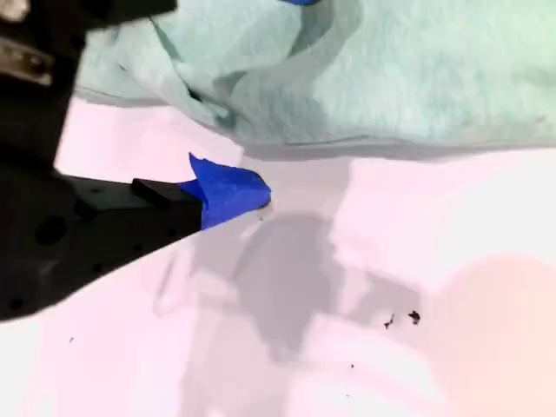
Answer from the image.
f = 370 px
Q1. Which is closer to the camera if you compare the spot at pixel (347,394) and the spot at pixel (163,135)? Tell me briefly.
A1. The closer one is the spot at pixel (347,394).

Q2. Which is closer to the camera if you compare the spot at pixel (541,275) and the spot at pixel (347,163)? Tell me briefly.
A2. The closer one is the spot at pixel (541,275).

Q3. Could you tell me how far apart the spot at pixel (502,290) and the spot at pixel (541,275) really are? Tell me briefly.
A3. That's roughly 0.010 metres.

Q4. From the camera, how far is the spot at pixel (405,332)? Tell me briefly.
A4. I'd estimate 0.111 metres.

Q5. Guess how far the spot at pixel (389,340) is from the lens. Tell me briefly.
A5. 0.113 metres or so.

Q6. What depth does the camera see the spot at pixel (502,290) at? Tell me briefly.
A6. Depth: 0.101 metres.

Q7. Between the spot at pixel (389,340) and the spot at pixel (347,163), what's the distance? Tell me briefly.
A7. About 0.064 metres.

